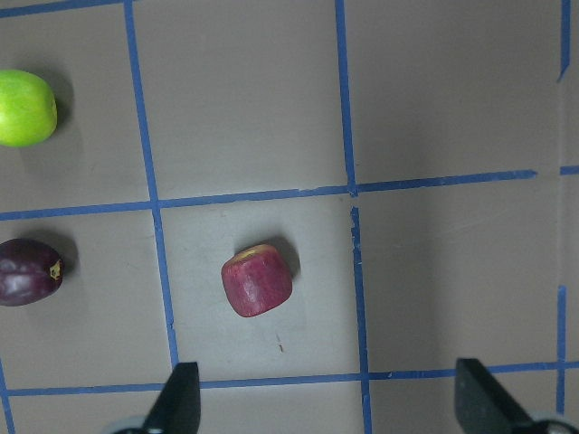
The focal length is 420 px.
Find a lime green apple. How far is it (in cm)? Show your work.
Pixel: (27, 97)
Endpoints: (28, 72), (28, 145)
Span in the image = 145 - 72 = 73 px
Actual span ≈ 7.7 cm
Distance from the camera = focal length * actual span / span in the image = 420 * 7.7 / 73 = 44.3 cm
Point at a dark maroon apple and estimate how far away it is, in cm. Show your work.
Pixel: (31, 266)
Endpoints: (32, 240), (32, 302)
Span in the image = 302 - 240 = 62 px
Actual span ≈ 7.2 cm
Distance from the camera = focal length * actual span / span in the image = 420 * 7.2 / 62 = 48.8 cm
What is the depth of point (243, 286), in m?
0.45
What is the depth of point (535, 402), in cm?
52.3
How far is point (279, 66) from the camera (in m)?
0.47
